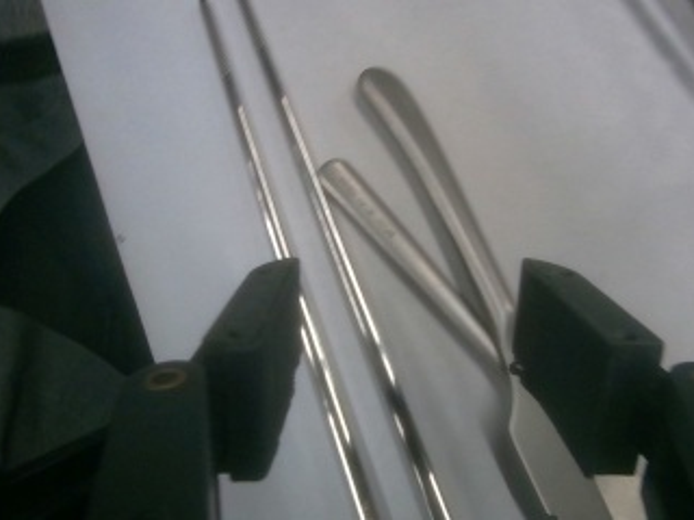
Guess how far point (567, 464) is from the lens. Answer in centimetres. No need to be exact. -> approx. 14 centimetres
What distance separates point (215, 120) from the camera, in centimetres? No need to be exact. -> approx. 18 centimetres
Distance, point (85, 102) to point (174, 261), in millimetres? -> approx. 77 millimetres
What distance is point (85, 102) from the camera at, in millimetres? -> approx. 187 millimetres
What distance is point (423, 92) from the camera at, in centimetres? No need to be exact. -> approx. 19 centimetres
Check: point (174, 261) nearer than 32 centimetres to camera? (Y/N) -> Y
